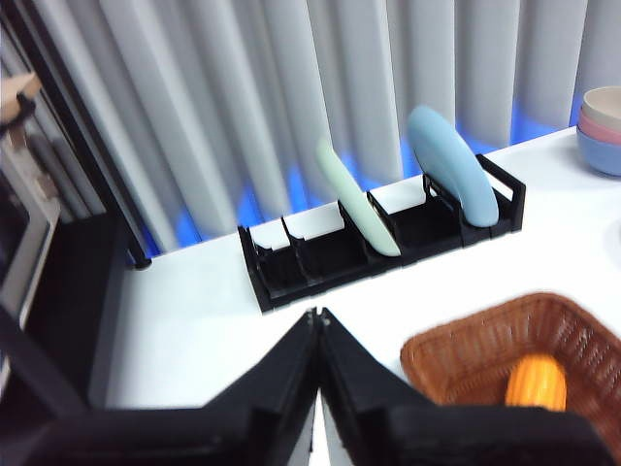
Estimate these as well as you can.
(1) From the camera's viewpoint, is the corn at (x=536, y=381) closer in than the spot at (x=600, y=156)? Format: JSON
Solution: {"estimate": true}
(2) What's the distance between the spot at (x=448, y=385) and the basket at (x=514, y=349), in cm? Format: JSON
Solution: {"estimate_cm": 8.6}
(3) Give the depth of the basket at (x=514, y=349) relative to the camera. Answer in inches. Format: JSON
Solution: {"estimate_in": 19.3}
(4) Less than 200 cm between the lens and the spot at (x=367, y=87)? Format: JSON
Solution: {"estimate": true}
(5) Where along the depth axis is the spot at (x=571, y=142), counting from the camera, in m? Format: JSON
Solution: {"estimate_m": 0.879}
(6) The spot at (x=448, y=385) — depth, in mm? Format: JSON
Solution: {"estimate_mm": 474}
